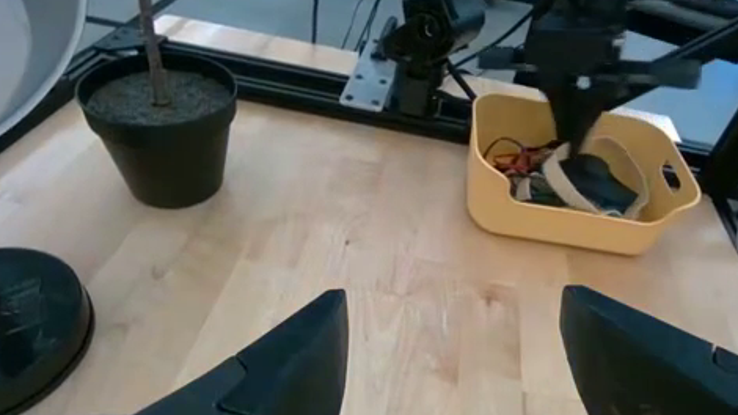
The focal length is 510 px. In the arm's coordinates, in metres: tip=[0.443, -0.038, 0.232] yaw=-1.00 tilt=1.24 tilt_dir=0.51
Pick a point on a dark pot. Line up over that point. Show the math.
Dark pot: pixel (168, 156)
Spot straight below the gripper: below the picture
Gap right in the picture ~ -0.170 m
Gap up in the picture ~ 0.265 m
Picture right, in the arm's axes = (cos(yaw), sin(yaw)) = (cos(-1.00), sin(-1.00)) = (0.540, -0.841)
Picture up, in the arm's axes = (-sin(yaw), cos(yaw)) = (0.841, 0.540)
Move = gap right * picture right + gap up * picture up = -0.170 * (0.540, -0.841) + 0.265 * (0.841, 0.540) = (0.131, 0.286) m
New position = tip + move = (0.443, -0.038) + (0.131, 0.286) = (0.574, 0.248) m
Length of the move = sqrt(0.131**2 + 0.286**2) = 0.315 m
Lined up already (within 0.02 m)? 0.315 >= 0.02, so no
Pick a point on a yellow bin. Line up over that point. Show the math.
Yellow bin: pixel (514, 117)
Spot straight below the gripper: below the picture
Gap right in the picture ~ 0.132 m
Gap up in the picture ~ 0.402 m
Picture right, in the arm's axes = (cos(yaw), sin(yaw)) = (cos(-1.00), sin(-1.00)) = (0.540, -0.841)
Picture up, in the arm's axes = (-sin(yaw), cos(yaw)) = (0.841, 0.540)
Move = gap right * picture right + gap up * picture up = 0.132 * (0.540, -0.841) + 0.402 * (0.841, 0.540) = (0.409, 0.106) m
New position = tip + move = (0.443, -0.038) + (0.409, 0.106) = (0.852, 0.068) m
Length of the move = sqrt(0.409**2 + 0.106**2) = 0.423 m
Lined up already (within 0.02 m)? 0.423 >= 0.02, so no
